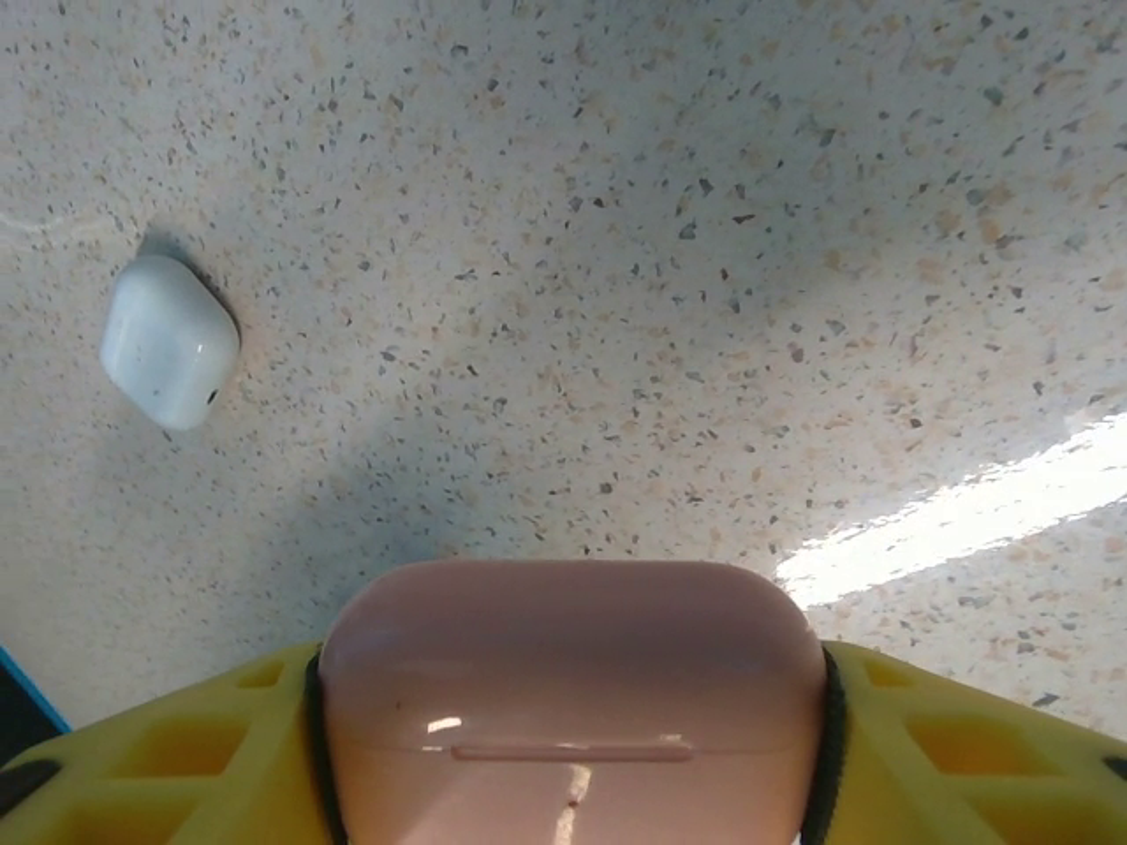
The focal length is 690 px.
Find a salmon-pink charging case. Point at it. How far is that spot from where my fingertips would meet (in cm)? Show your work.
Where the fingertips would meet: at (576, 685), depth ≈ 9.3 cm
Salmon-pink charging case: at (515, 703), depth ≈ 6.9 cm
Ahead = object depth − fingertip depth = 6.9 − 9.3 = -2.4 cm
Right of the fingertips ≈ -0.6 cm
Down from the fingertips ≈ -0.7 cm
Total distance = √(ahead² + right² + down²) = √((-2.4)² + (-0.6)² + (-0.7)²) = 2.6 cm
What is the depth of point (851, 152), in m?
0.125
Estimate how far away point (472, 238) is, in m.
0.171
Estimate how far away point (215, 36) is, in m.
0.181
